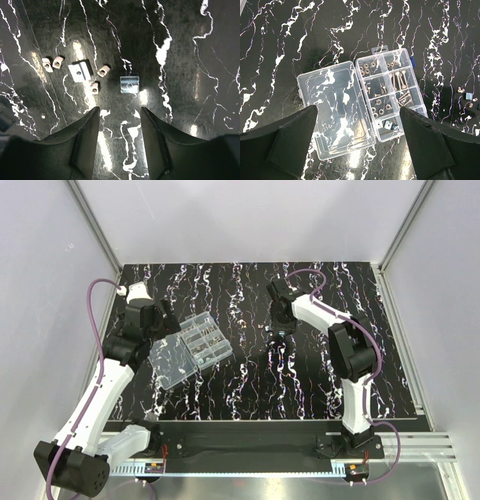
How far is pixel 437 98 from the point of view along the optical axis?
0.405 metres

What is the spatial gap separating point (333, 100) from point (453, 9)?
0.456 metres

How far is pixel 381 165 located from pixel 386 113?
12.8cm

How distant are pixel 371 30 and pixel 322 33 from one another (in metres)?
0.128

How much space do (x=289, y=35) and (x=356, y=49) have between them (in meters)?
0.167

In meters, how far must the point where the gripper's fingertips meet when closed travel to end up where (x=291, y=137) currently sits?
0.070

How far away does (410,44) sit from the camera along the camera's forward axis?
40.8 cm

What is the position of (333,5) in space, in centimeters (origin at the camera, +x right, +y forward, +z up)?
(-7.0, 38.1, 22.5)

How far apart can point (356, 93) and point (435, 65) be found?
9.54 inches

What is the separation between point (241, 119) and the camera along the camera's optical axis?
1.035 feet

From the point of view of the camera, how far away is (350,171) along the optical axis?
1.129ft

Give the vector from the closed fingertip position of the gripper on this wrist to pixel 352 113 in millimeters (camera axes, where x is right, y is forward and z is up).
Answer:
(-18, 210, -36)

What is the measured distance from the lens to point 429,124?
0.317 feet

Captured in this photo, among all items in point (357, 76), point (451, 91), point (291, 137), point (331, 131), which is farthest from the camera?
point (451, 91)

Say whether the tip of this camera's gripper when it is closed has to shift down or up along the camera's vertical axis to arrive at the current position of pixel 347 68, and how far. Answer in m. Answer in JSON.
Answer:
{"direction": "up", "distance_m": 0.076}

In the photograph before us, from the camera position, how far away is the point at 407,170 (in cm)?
36.8

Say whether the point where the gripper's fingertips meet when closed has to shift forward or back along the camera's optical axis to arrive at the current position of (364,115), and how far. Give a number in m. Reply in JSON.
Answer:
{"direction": "forward", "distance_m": 0.214}

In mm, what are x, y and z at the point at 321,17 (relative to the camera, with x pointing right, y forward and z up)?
(-100, 372, 190)

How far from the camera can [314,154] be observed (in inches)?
13.15

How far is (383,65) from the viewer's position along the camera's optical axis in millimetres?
356

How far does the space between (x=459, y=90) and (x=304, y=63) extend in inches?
17.06

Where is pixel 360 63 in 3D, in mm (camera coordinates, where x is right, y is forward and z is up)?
(0, 371, 70)

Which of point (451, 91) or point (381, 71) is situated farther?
point (451, 91)

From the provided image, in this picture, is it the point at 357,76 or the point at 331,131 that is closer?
the point at 331,131

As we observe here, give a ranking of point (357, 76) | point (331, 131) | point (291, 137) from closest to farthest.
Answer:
point (291, 137) → point (331, 131) → point (357, 76)

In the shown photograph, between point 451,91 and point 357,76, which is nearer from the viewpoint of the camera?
point 357,76

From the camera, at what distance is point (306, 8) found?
0.368 metres
